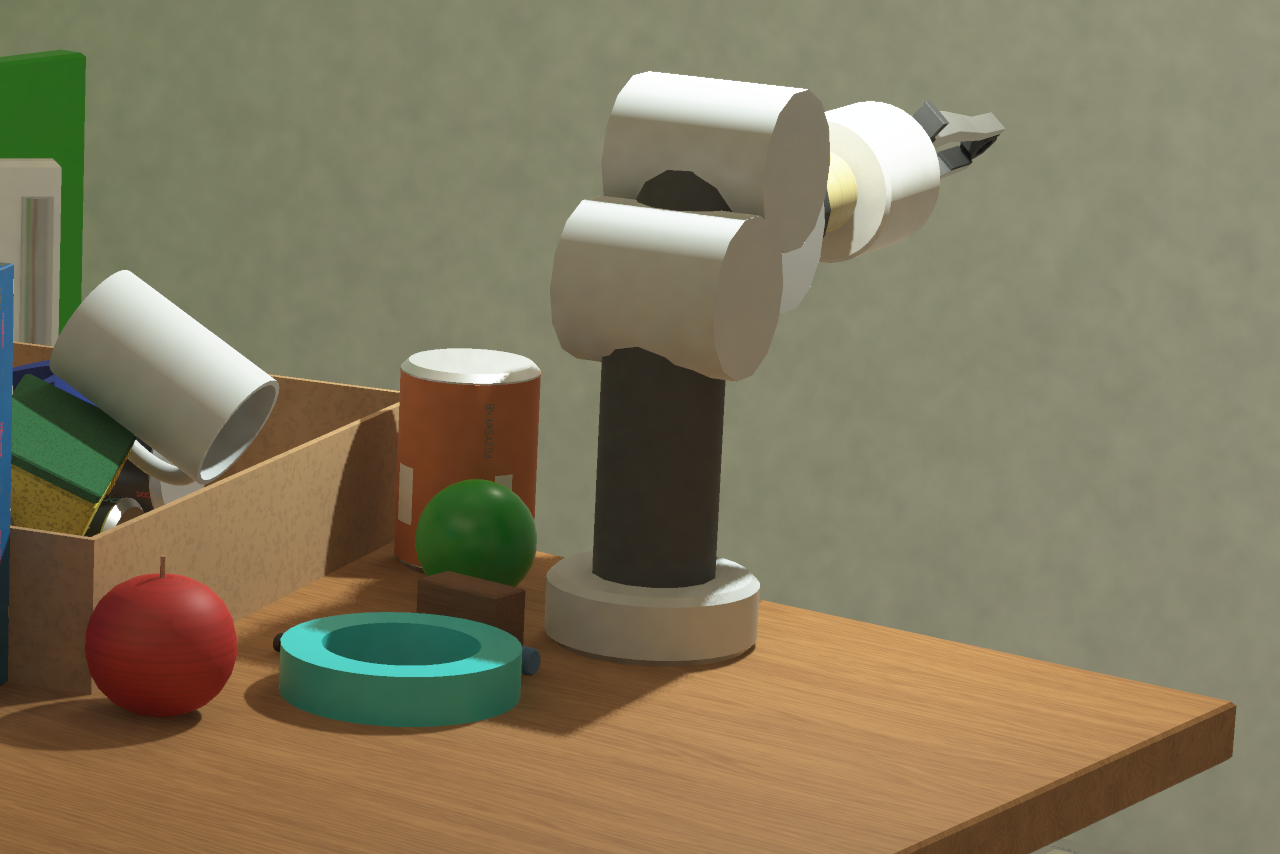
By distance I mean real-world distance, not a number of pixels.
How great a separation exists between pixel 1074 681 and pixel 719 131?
1.059ft

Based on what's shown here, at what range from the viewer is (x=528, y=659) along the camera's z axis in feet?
6.85

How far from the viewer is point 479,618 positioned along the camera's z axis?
2.12 m

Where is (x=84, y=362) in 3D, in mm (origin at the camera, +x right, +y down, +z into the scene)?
(-281, -33, 2183)

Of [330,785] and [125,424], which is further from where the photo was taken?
[125,424]

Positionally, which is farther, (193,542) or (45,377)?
(45,377)

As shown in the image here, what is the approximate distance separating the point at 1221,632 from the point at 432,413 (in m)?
2.50

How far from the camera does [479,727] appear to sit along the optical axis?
2004 mm

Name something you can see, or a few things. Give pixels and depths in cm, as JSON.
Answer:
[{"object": "ball", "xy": [477, 533], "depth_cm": 219.1}, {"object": "mug", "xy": [163, 380], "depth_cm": 217.1}]

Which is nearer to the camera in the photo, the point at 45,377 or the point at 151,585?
the point at 151,585

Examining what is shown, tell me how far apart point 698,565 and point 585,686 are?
0.321ft

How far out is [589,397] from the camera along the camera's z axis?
4.96 meters

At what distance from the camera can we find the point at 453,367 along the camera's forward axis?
2.26 metres

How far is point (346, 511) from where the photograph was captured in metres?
2.28

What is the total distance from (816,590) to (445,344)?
54.1cm

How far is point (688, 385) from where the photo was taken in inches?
83.10

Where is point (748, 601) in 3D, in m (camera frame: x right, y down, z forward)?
(0.054, 0.086, 2.138)

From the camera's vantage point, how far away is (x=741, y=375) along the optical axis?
2116 mm
